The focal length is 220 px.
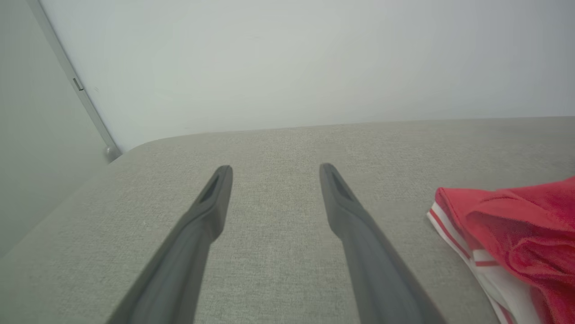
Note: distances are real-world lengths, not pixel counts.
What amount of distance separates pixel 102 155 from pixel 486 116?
1180 millimetres

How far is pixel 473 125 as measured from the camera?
385mm

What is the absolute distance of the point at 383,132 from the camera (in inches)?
15.30

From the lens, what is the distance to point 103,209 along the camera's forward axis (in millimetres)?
289

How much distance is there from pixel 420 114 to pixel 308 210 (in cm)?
52.1

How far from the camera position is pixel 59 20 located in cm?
54.3

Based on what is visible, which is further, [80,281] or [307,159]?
[307,159]

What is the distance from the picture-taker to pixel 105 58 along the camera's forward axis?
595mm

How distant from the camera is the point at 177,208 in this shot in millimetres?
272

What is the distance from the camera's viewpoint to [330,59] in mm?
544

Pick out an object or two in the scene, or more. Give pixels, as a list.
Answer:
- garment (516, 225)

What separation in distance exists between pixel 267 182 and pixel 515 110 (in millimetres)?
726

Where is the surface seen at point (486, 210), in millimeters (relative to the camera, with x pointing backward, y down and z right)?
(-153, 40, 144)

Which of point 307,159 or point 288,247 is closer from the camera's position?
point 288,247

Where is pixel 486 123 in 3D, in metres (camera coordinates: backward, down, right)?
(-0.387, -0.057, 0.365)

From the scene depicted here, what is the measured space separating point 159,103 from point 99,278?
568mm

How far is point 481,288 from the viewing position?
0.164 metres

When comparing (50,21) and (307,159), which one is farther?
(50,21)
